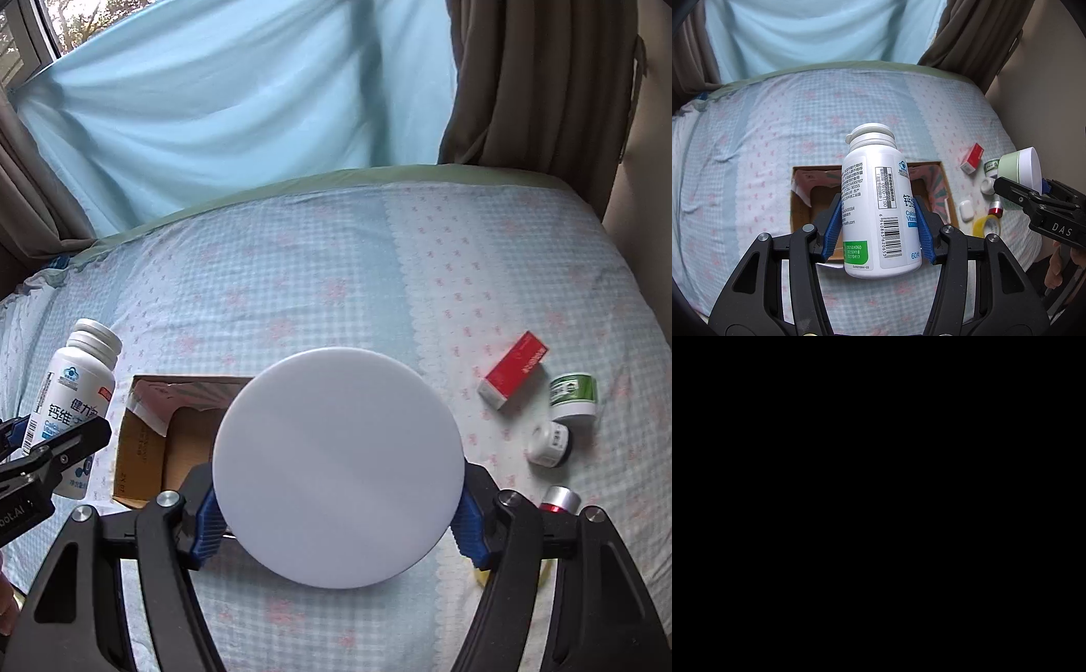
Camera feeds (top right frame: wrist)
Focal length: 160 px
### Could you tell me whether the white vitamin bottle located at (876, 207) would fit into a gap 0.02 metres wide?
no

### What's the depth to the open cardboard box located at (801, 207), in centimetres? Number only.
28.1

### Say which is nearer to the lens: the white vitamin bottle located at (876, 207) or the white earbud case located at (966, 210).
white vitamin bottle

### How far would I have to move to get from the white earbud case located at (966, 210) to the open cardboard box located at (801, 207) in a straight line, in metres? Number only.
0.421

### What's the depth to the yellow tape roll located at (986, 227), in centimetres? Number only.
38.3

